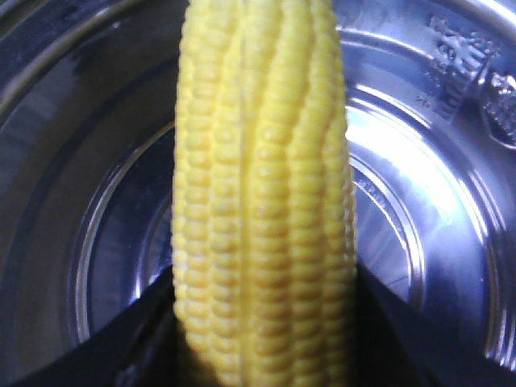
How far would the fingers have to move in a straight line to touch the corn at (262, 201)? Around 44 mm
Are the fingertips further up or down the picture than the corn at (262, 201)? Down
